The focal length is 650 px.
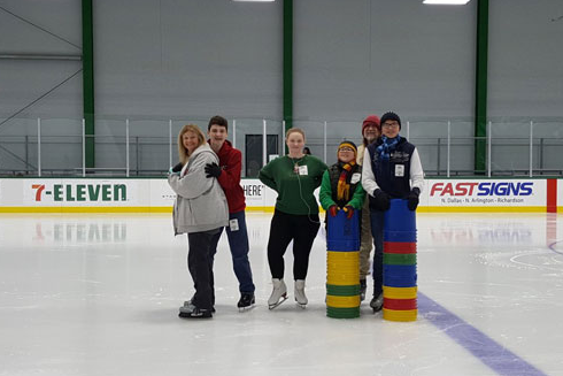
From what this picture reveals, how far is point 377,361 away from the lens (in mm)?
3826

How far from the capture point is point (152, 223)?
539 inches

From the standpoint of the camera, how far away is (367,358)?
3.91 metres

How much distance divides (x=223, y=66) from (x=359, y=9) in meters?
4.85

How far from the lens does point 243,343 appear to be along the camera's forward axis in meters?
4.27

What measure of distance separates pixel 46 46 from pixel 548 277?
60.6ft

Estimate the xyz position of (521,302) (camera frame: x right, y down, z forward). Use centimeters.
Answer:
(206, 99, 550)

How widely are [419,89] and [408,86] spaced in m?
0.39

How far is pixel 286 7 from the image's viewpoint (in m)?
20.9

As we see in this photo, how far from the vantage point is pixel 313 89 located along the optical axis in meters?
21.4

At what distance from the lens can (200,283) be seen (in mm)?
5006

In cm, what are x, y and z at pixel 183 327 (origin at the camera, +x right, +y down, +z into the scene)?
(-72, 102, 475)

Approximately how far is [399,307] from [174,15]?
18.1 metres

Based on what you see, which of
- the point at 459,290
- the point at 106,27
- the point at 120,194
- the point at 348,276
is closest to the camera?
the point at 348,276

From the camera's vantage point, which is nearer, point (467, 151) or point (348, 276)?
point (348, 276)

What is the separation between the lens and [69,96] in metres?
21.1

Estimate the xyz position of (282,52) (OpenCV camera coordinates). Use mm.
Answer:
(22, -4451, 21242)

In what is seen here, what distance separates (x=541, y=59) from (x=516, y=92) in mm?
1455

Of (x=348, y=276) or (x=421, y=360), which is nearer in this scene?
(x=421, y=360)

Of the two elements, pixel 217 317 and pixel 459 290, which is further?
pixel 459 290

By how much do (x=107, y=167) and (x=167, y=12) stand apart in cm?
654

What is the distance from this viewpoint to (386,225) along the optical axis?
4951mm

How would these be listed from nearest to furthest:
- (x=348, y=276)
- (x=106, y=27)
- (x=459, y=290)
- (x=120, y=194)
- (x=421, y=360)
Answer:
(x=421, y=360) → (x=348, y=276) → (x=459, y=290) → (x=120, y=194) → (x=106, y=27)
